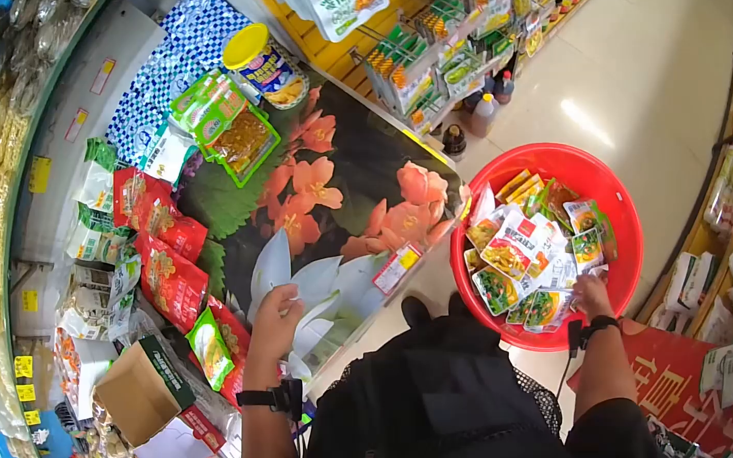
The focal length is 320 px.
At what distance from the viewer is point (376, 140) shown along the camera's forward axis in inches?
22.76

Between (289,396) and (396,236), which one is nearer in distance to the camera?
(289,396)

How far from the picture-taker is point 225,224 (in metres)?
0.663

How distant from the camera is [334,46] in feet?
2.243

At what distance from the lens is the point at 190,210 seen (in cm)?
71.4

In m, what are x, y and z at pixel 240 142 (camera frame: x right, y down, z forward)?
(-0.287, -0.191, 0.659)

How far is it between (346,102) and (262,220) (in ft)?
0.954

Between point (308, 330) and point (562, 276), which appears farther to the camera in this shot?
point (562, 276)

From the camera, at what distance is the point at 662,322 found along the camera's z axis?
2.811ft

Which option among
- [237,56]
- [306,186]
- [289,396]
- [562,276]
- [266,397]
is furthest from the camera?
[562,276]

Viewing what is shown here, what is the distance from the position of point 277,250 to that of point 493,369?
43.8cm

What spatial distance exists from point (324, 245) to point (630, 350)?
49.21 inches

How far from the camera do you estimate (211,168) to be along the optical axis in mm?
697

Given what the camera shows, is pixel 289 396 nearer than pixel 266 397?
No

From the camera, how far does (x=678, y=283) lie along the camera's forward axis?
835mm

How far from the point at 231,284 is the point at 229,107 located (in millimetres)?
392

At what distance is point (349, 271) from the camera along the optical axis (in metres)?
0.558

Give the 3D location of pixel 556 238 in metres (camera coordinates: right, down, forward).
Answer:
(0.485, 0.026, 0.712)

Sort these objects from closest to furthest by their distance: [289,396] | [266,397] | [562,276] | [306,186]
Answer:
[266,397]
[289,396]
[306,186]
[562,276]

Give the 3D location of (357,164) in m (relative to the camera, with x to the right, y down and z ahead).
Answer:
(-0.017, -0.121, 0.584)

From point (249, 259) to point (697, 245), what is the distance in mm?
1840

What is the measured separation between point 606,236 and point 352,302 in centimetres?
73.7

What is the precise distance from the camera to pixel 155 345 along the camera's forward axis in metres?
0.569
